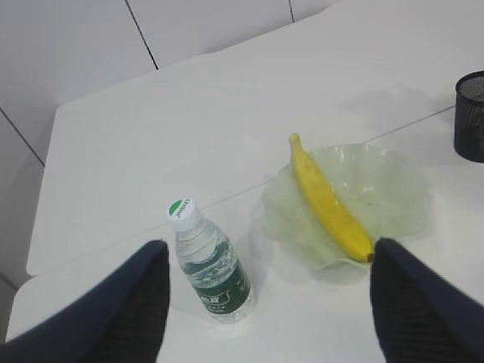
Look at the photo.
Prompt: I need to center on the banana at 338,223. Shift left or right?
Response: right

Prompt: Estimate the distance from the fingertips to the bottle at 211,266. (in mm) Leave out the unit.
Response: 323

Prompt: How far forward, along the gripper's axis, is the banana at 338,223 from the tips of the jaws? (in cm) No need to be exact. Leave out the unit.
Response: 36

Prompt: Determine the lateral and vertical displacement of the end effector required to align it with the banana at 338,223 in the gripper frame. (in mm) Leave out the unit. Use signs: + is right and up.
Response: [93, -189]

